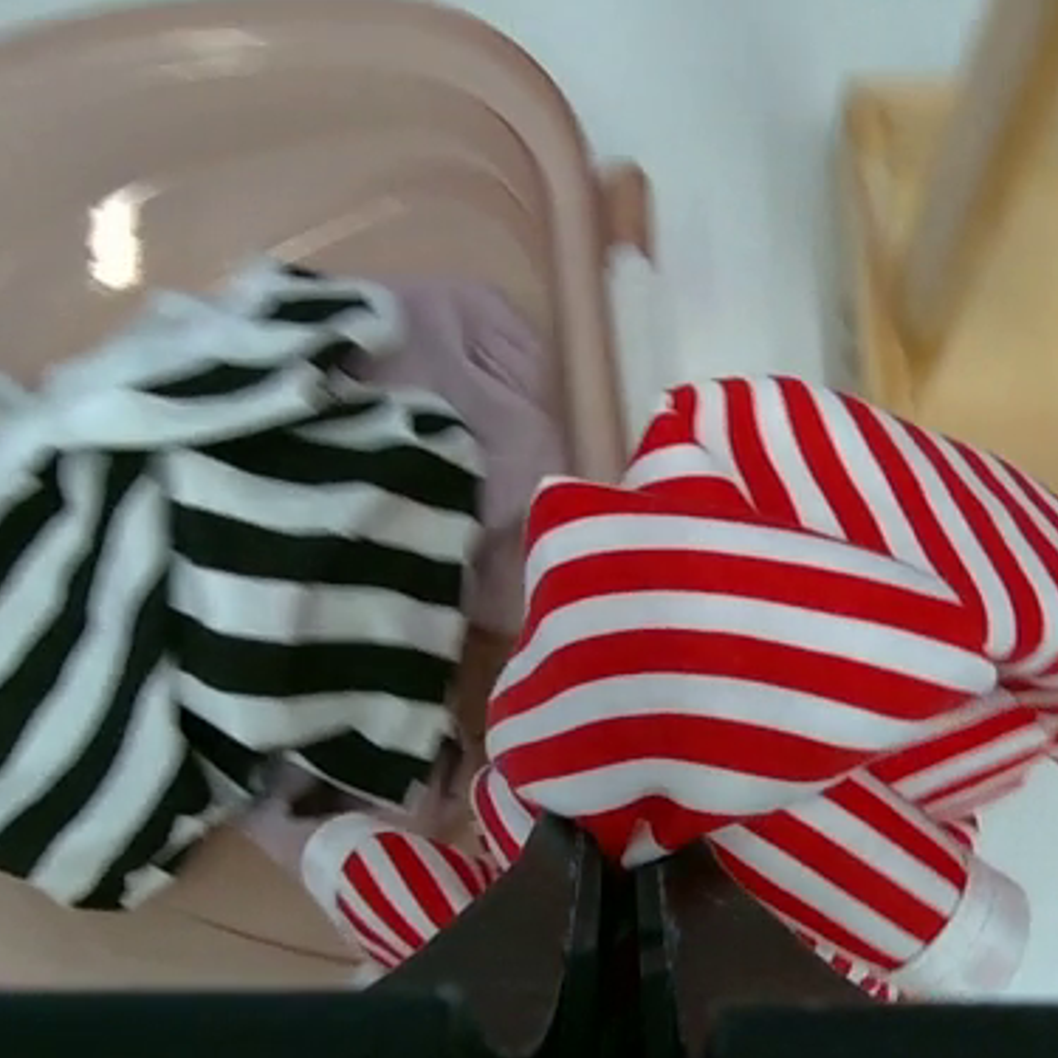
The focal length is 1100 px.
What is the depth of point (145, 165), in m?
0.480
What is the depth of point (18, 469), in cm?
36.4
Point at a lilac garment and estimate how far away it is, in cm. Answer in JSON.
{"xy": [469, 348], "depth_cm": 44.6}
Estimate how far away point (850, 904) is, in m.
0.135
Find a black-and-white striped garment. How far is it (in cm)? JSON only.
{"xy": [187, 565], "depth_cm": 36.6}
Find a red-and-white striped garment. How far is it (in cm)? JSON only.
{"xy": [808, 639], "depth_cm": 11.4}
